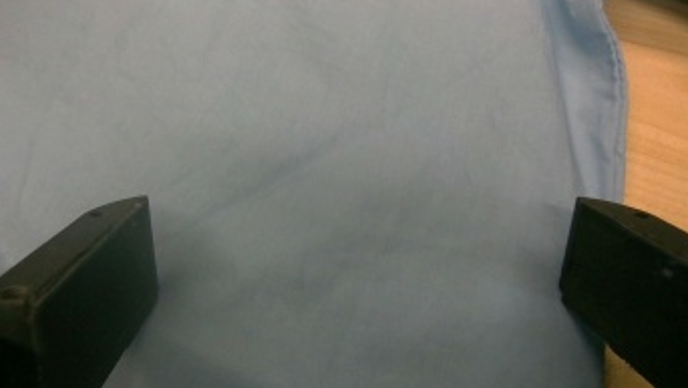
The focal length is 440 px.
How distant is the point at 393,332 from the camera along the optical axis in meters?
0.093

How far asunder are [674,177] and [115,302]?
0.435 ft

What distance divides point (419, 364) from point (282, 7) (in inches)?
4.28

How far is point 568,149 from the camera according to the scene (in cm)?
11.6

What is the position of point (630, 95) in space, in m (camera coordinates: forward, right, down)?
(0.128, 0.082, -0.028)

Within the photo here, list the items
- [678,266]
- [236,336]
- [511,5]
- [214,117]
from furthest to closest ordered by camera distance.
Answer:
1. [511,5]
2. [214,117]
3. [236,336]
4. [678,266]

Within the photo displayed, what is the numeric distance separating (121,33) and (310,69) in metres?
0.059

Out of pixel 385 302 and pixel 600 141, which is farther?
pixel 600 141

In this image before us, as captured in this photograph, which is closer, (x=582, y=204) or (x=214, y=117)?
(x=582, y=204)

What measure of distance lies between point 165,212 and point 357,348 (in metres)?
0.054

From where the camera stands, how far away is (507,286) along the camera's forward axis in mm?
99

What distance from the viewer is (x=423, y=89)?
0.123 m

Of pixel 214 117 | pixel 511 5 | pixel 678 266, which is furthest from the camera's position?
pixel 511 5

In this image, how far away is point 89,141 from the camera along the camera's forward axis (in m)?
0.109

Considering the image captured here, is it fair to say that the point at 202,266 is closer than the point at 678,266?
No

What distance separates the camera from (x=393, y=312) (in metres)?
0.095

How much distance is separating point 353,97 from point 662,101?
0.088m

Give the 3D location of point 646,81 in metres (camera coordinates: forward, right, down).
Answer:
(0.131, 0.088, -0.033)

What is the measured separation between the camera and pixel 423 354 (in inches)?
3.62

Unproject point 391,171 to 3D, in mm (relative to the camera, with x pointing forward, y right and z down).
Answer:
(111, 12, -6)

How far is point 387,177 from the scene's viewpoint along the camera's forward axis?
0.360ft

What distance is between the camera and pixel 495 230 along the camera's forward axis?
10.5 centimetres

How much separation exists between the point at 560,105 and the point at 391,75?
0.047m
